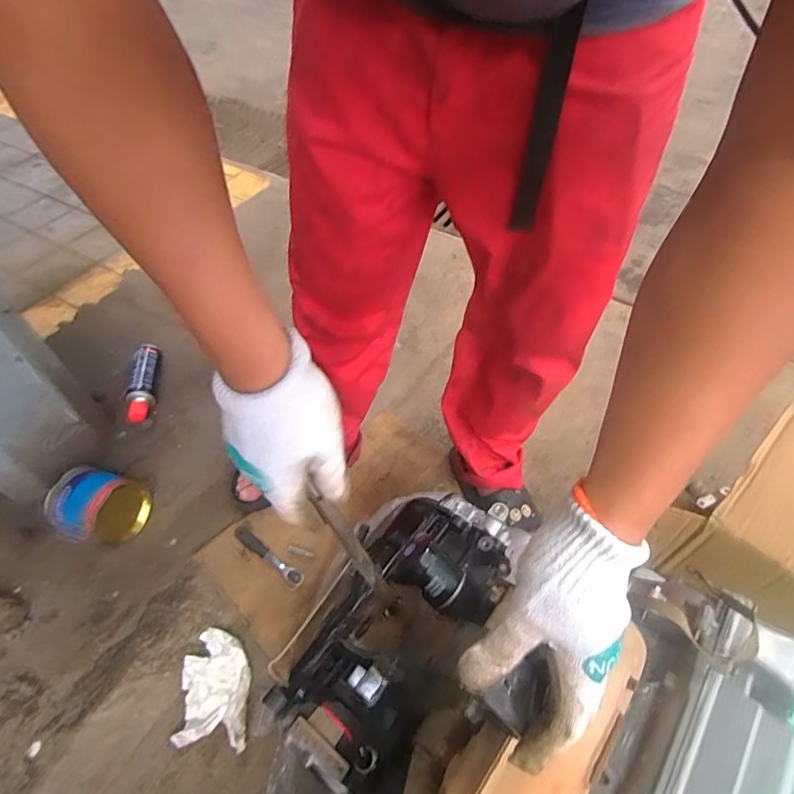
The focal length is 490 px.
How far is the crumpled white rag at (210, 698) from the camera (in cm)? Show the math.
Edge pixels: (209, 627), (199, 740)
Actual size across the line of sight ≈ 17.7 cm
Size in the image = √((209 - 199)² + (740 - 627)²) = 113 px
Depth = focal length × actual size / size in the image = 490 × 17.7 / 113 = 76.8 cm
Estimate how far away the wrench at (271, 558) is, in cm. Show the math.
Edge pixels: (236, 529), (301, 583)
Actual size across the line of sight ≈ 15.1 cm
Size in the image = √((301 - 236)² + (583 - 529)²) = 85 px
Depth = focal length × actual size / size in the image = 490 × 15.1 / 85 = 87.0 cm
